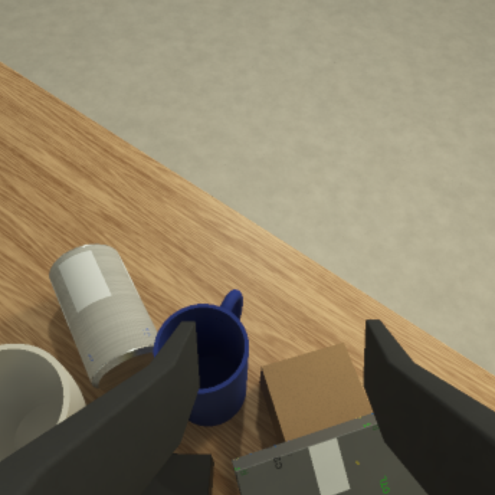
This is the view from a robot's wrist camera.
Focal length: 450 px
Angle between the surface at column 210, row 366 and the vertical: 90°
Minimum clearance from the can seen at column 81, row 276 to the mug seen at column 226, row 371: 1.1 centimeters
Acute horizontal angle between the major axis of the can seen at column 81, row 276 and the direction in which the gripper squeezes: 60°
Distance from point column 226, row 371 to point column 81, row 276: 15.5 centimeters
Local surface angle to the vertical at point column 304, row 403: 90°
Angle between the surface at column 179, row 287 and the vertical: 90°
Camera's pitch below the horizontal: 57°
